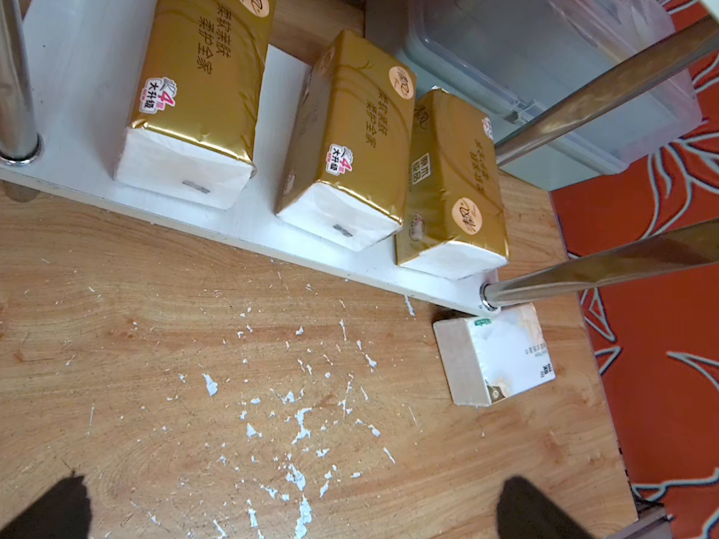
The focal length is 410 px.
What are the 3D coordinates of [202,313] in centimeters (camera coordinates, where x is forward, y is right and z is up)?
(34.9, -14.0, -3.6)

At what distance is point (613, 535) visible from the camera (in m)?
0.64

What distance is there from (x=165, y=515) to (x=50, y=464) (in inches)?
3.55

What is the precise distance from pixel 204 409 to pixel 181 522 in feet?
0.26

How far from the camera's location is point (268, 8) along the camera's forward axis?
0.986 feet

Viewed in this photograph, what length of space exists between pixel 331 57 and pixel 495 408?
1.426ft

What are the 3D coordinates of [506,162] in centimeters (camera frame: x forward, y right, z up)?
(52.8, 16.9, 12.0)

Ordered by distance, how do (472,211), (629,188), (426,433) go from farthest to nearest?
1. (629,188)
2. (426,433)
3. (472,211)

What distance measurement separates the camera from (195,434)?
12.63 inches

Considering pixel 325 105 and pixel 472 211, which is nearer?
pixel 325 105

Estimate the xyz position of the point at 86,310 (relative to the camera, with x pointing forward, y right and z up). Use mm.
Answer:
(291, -213, -30)

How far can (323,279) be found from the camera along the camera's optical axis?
44.3 centimetres

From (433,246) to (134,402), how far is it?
0.28m

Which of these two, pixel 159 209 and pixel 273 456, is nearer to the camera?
pixel 159 209

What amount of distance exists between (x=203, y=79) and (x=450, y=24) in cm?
31.8

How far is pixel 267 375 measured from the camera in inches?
14.73

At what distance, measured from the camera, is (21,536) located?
0.217ft

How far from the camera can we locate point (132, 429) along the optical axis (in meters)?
0.29

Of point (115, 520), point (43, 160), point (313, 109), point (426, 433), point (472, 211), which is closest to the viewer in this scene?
point (43, 160)

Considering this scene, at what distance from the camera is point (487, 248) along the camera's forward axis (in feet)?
1.27

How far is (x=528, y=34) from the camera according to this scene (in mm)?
475

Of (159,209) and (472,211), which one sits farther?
(472,211)

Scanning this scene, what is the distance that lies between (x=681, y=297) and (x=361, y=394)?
573 millimetres
